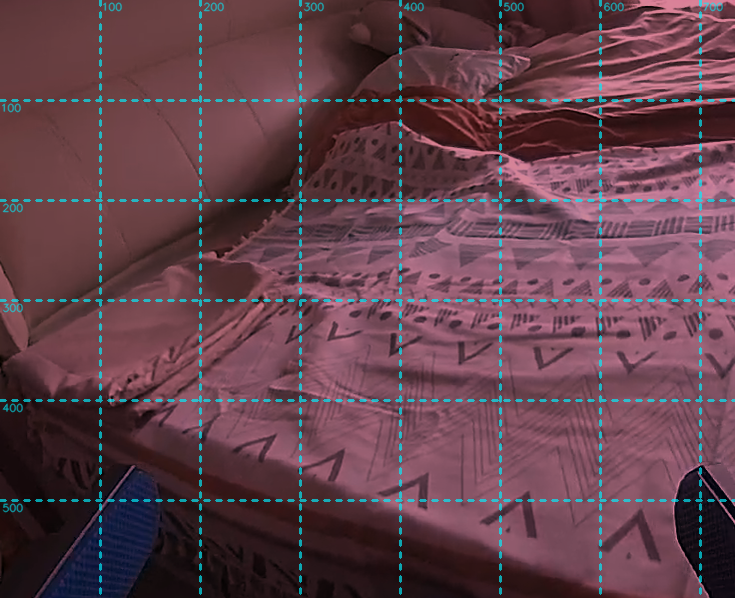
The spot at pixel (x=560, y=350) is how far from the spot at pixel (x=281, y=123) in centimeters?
around 110.4 centimeters
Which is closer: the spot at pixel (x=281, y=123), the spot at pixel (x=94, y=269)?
the spot at pixel (x=94, y=269)
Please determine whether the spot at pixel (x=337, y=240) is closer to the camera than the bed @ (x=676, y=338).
no
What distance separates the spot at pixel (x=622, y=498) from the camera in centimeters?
around 37.5 centimeters
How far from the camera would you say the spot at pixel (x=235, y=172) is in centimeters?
around 137.5 centimeters
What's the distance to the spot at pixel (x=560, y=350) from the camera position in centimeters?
around 56.1 centimeters
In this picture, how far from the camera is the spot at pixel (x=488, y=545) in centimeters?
around 36.6 centimeters
